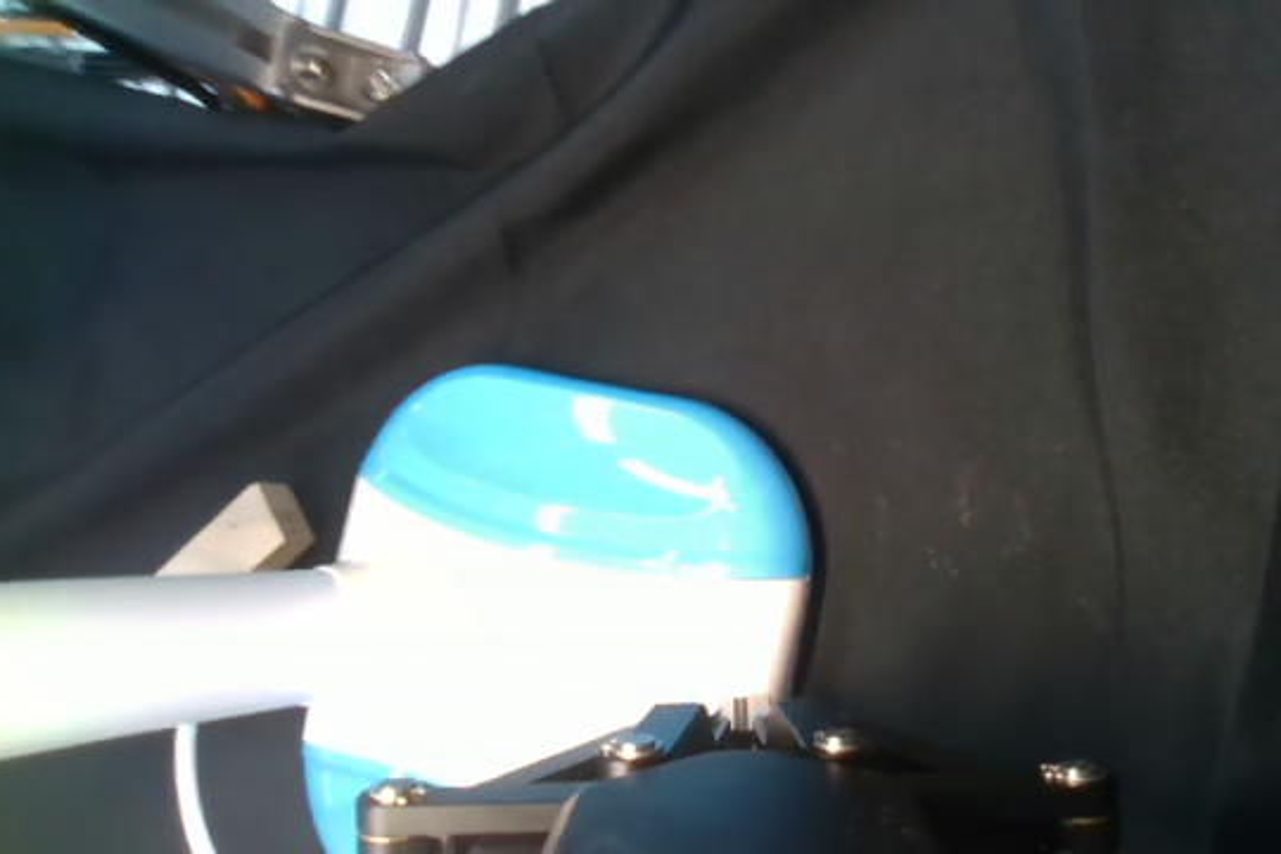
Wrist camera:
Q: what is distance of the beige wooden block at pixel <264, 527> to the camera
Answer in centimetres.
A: 36.6 cm.
